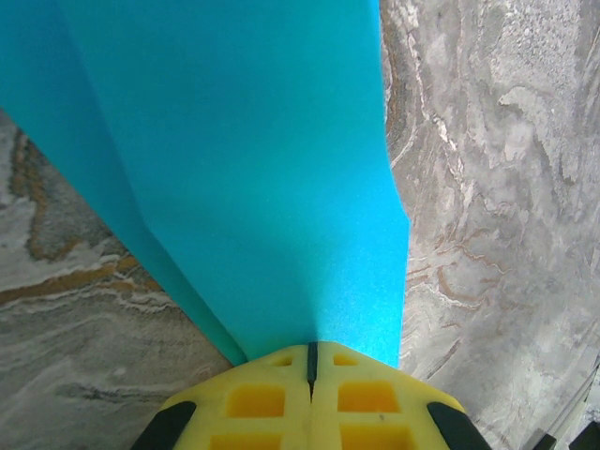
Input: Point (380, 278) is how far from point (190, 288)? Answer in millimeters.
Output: 55
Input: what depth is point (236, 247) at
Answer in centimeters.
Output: 7.0
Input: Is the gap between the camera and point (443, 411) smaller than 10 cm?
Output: yep
